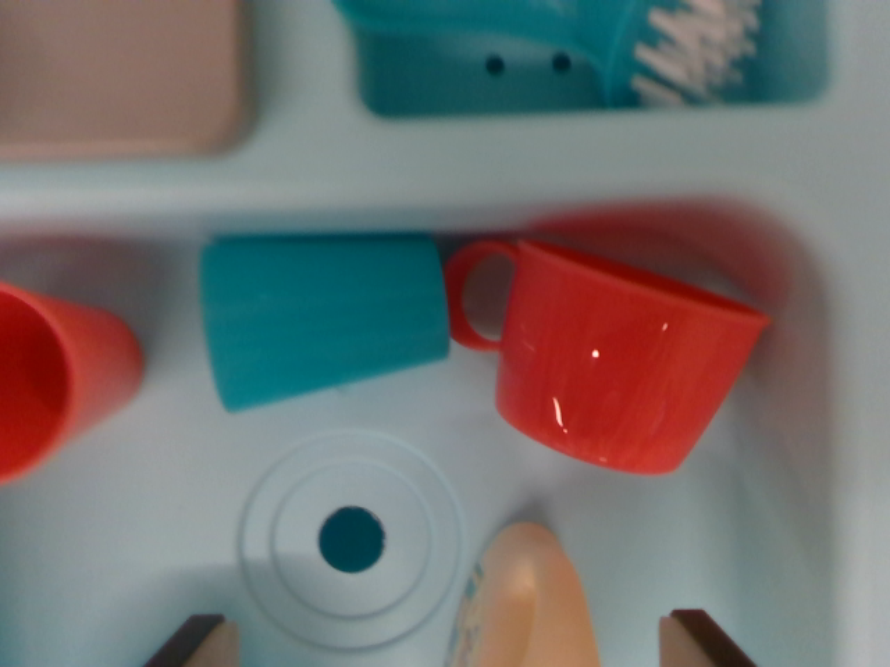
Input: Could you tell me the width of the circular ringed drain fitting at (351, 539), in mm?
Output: 58 mm.
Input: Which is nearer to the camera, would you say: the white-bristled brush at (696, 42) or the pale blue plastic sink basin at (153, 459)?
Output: The white-bristled brush.
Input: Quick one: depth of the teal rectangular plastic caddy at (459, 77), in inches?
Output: 7.9 in.
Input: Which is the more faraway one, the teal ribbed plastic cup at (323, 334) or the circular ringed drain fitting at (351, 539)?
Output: The circular ringed drain fitting.
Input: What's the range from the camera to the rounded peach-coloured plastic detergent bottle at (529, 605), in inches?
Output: 7.1 in.
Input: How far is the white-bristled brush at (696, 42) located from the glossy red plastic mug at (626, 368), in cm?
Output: 6.8 cm.
